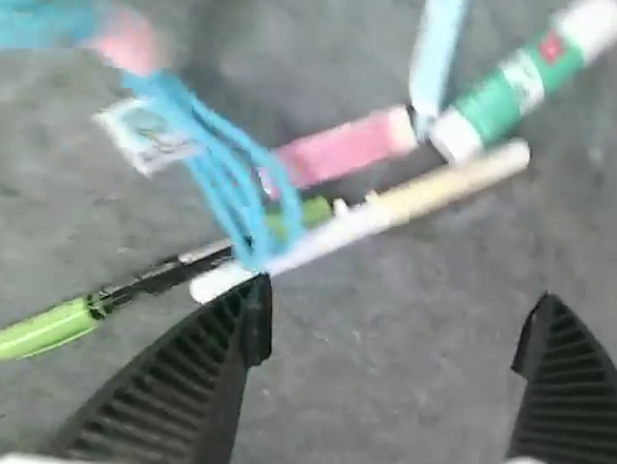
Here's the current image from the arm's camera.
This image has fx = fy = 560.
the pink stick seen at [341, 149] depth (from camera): 208 mm
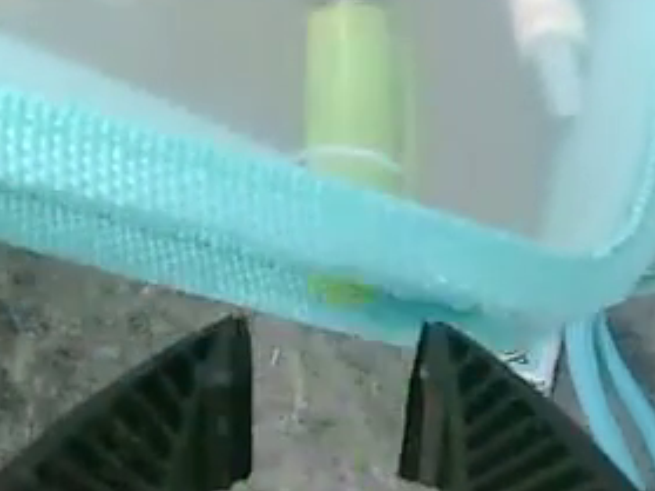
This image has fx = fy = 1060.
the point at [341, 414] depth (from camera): 242 mm
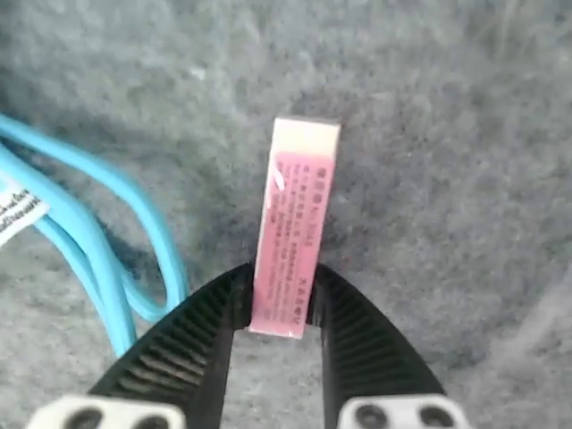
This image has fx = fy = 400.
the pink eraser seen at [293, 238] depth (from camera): 107 mm
